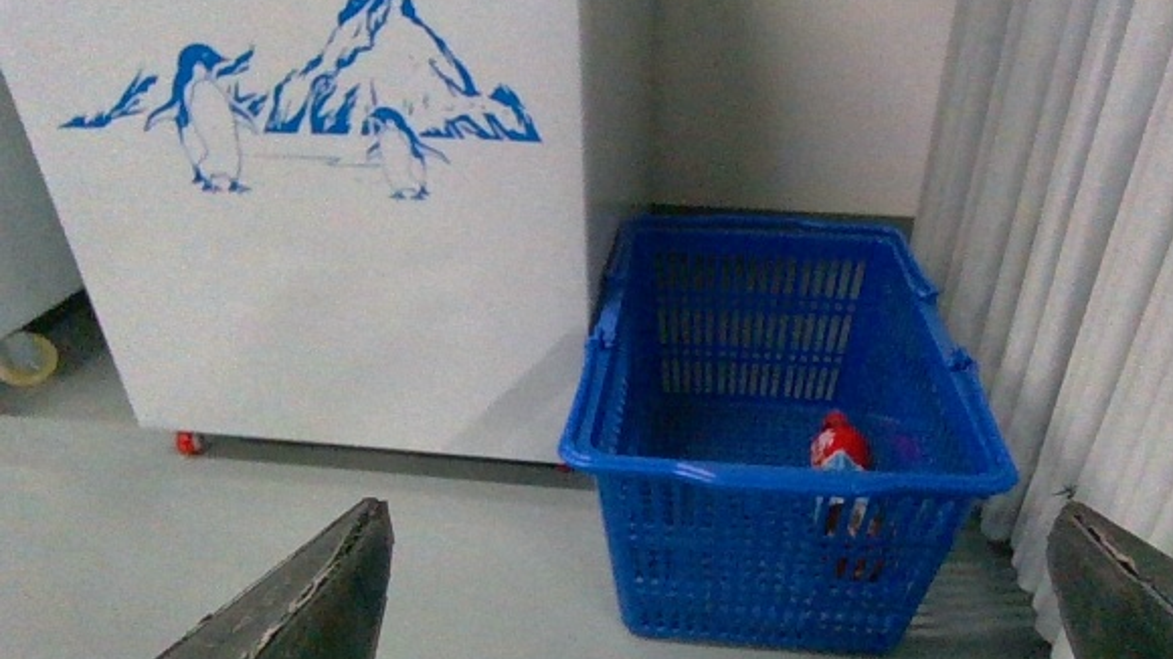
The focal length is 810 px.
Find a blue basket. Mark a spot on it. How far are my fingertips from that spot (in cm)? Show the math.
Where the fingertips would meet: at (711, 532), depth ≈ 10.0 cm
Blue basket: at (743, 326), depth ≈ 95.0 cm
Ahead = object depth - fingertip depth = 95.0 - 10.0 = 85.0 cm
Right of the fingertips ≈ 10.4 cm
Down from the fingertips ≈ -5.2 cm
Straight-line distance = √(ahead² + right² + down²) = √(85.0² + 10.4² + (-5.2)²) = 85.8 cm
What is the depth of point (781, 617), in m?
0.709
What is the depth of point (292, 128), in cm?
67.4
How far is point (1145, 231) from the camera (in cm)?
54.4
